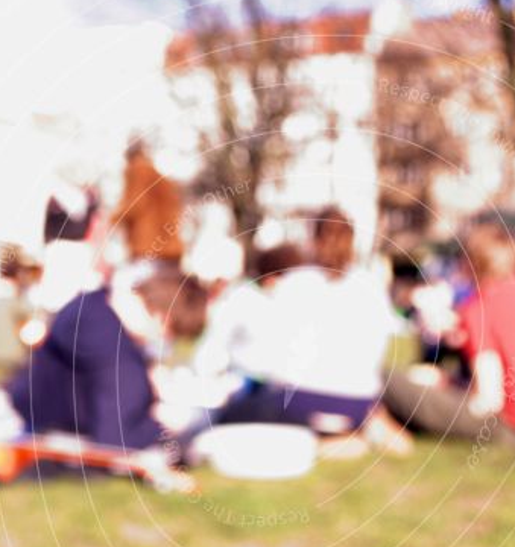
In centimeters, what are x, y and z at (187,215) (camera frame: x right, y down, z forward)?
(-67, -55, 1348)

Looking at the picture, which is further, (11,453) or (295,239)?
(295,239)

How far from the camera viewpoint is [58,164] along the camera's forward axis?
8.73 metres

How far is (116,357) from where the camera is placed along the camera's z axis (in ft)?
28.5

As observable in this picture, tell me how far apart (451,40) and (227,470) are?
13.7 feet

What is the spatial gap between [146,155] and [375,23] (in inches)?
155

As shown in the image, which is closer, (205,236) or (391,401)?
(391,401)

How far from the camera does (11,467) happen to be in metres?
8.33

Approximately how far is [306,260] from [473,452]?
1.84 m

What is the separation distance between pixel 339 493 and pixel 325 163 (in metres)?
7.69

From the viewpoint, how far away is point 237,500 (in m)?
7.94

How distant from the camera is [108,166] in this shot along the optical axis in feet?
37.3

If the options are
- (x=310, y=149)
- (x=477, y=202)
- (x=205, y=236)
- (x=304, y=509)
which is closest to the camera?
(x=304, y=509)

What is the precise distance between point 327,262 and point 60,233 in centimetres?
190

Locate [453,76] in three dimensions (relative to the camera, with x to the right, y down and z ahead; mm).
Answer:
(2219, -2214, 15974)

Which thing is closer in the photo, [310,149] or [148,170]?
[148,170]

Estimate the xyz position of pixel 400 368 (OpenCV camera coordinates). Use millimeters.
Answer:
(1147, 760, 11144)

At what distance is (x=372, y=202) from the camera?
31007 mm

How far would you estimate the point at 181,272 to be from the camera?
13.1m

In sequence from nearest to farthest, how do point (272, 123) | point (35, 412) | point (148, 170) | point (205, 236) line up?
point (35, 412)
point (148, 170)
point (205, 236)
point (272, 123)

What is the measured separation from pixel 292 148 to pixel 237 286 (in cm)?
1181

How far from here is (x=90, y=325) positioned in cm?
852

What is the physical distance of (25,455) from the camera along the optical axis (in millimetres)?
8526
